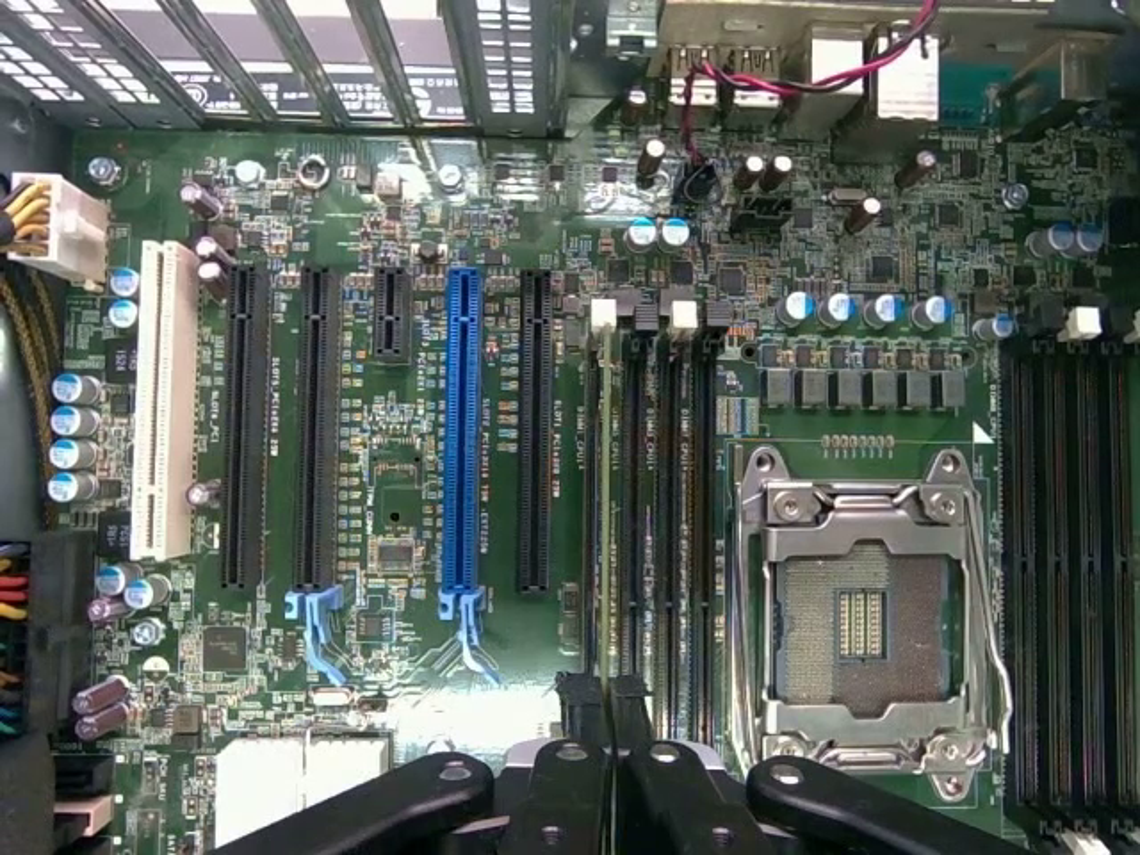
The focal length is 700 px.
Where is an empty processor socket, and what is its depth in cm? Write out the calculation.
Location: (863, 615)
Opposite edges: (866, 769), (874, 479)
Span in pixels = √((874 − 866)² + (769 − 479)²) = 290 px
Real span ≈ 8.3 cm
Depth = focal length × real span ÷ span in pixels = 700 × 8.3 ÷ 290 = 20.0 cm
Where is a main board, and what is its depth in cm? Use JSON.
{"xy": [428, 232], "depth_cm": 20.6}
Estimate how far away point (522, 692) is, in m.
0.200
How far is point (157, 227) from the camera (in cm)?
20.2
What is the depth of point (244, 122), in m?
0.201
